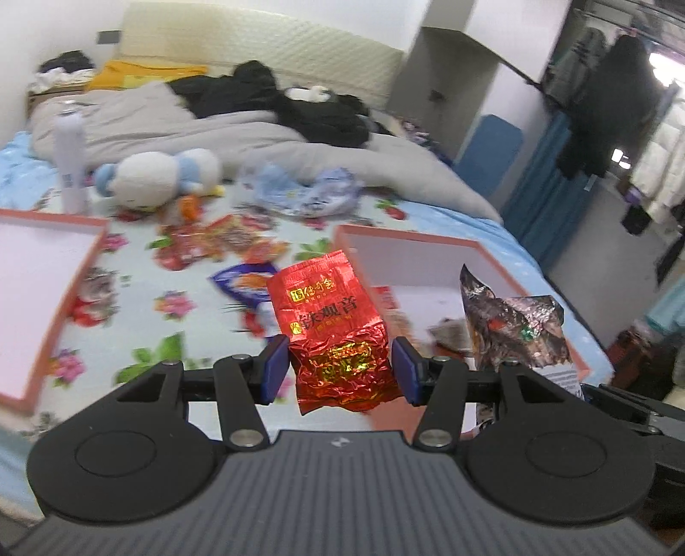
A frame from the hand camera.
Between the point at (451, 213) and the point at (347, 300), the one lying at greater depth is the point at (451, 213).
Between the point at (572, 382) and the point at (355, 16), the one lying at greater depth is the point at (355, 16).
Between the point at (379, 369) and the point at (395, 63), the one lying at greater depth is the point at (395, 63).
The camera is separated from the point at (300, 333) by 6.0 inches.
